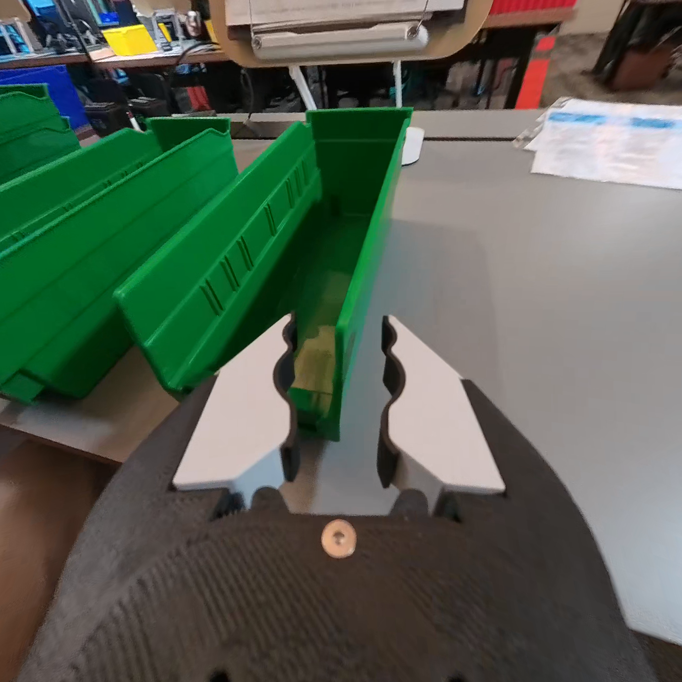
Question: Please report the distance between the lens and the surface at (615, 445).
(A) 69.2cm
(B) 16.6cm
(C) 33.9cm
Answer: (B)

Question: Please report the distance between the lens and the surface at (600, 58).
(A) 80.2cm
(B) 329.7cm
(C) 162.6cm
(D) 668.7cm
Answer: (B)

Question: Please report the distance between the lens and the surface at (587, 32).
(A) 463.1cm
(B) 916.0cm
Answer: (A)

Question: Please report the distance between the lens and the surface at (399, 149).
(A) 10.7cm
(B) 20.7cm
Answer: (B)

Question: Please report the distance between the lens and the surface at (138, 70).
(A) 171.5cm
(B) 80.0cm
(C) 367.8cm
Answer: (A)

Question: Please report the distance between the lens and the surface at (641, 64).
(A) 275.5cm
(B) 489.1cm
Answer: (A)

